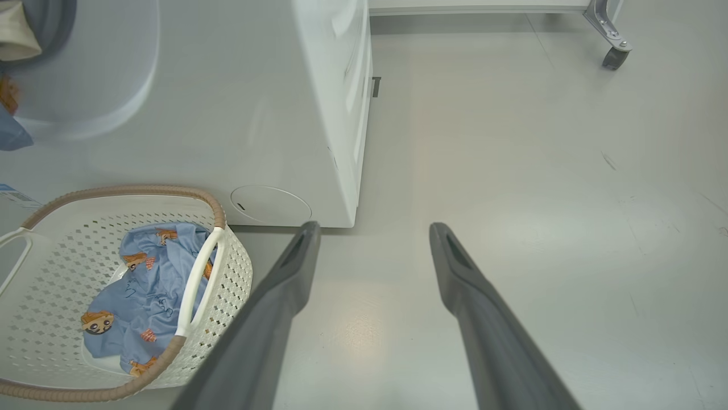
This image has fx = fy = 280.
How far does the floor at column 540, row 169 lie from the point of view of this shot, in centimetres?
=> 48.3
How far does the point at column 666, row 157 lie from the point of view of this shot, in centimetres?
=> 47.5
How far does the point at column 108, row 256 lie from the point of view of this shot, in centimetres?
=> 41.0
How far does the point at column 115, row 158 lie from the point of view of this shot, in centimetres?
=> 30.4
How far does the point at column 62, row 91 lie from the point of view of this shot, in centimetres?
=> 25.4
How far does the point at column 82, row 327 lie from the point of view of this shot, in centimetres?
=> 34.9
